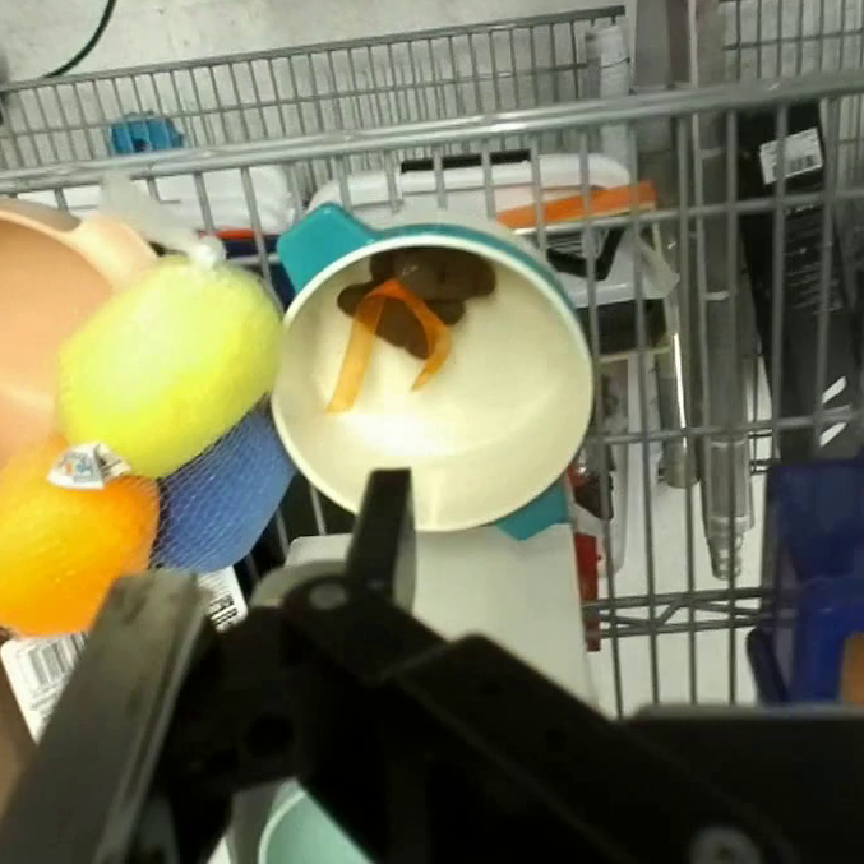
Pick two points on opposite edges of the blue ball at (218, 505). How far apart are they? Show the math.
True size ≈ 6.5 cm
Opposite edges: (151, 558), (286, 453)
Apparent size = sqrt((286 - 151)^2 + (558 - 453)^2) = 171 px
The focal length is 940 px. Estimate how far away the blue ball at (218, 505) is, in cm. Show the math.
Depth = focal length * true size / apparent size = 940 * 6.5 / 171 = 35.7 cm
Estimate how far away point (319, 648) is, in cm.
10.5
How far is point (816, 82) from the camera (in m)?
0.369
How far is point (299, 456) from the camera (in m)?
0.376
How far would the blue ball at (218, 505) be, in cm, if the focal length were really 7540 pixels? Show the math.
Depth = focal length * true size / apparent size = 7540 * 6.5 / 171 = 286.6 cm
